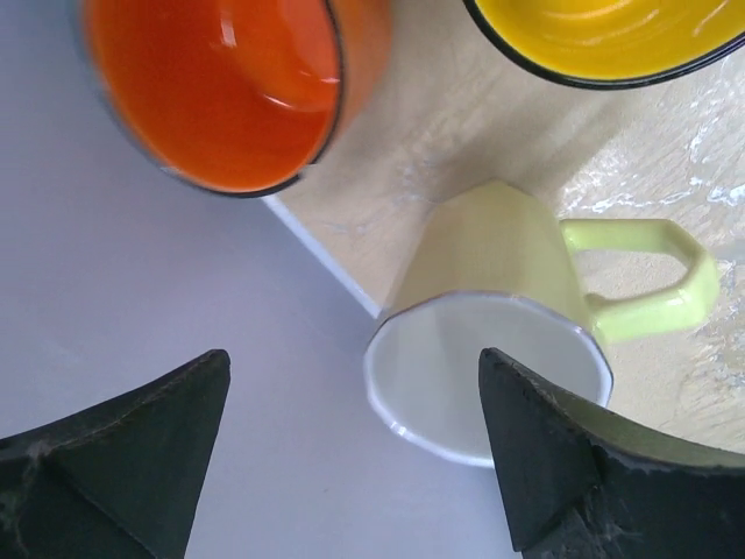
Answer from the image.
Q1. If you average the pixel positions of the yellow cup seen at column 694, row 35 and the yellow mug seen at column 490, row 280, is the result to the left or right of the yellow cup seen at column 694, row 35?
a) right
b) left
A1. b

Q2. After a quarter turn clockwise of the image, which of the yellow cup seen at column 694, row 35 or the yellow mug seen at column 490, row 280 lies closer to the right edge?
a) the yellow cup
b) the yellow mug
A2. a

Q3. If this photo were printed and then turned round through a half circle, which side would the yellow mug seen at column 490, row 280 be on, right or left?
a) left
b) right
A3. a

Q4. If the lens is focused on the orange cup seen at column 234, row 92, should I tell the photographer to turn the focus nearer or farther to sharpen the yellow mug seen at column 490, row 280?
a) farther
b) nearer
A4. b

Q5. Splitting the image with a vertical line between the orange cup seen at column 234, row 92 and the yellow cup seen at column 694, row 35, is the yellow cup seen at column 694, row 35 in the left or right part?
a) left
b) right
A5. b

